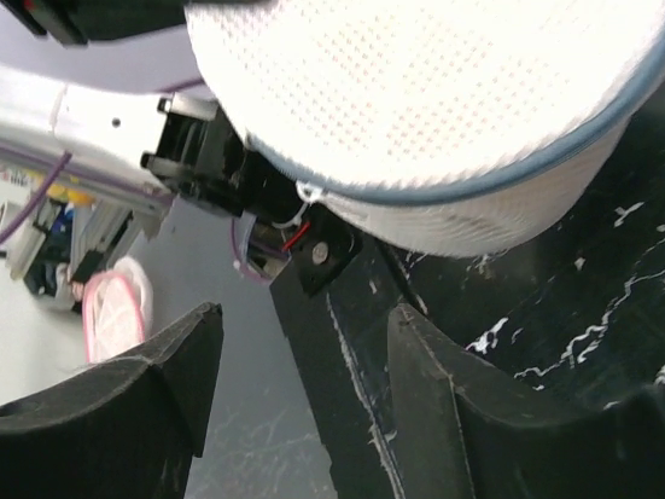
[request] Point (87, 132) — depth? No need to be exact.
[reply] Looks like 40 cm.
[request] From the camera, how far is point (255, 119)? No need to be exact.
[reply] Close to 17 cm.
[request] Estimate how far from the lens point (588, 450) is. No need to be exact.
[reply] Its depth is about 4 cm.
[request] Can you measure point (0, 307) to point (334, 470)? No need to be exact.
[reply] Straight line: 259 cm.
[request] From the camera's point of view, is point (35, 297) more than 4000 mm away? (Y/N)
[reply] N
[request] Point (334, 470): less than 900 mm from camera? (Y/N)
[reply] Y
